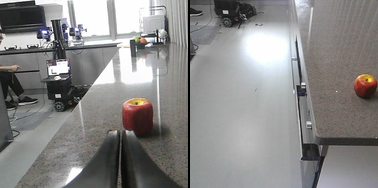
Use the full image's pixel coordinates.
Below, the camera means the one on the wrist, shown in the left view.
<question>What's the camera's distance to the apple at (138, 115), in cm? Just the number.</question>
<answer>40.5</answer>
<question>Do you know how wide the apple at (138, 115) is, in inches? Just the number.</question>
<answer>2.3</answer>
